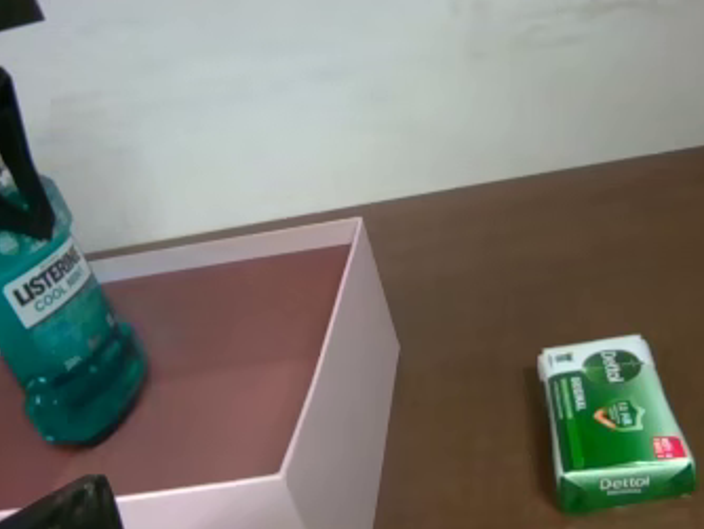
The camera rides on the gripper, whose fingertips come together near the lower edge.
### How far in front of the end effector tip, along its axis, is the green Dettol soap bar? Don't use digits.
six inches

### How far to the side of the end effector does the green Dettol soap bar lie? Don't use digits.
right by three inches

### State the lateral offset of the bottle with respect to the gripper tips. Don't use digits.
left by eight inches

### How far forward until the jaws are level with the bottle? Don't use digits.
nine inches

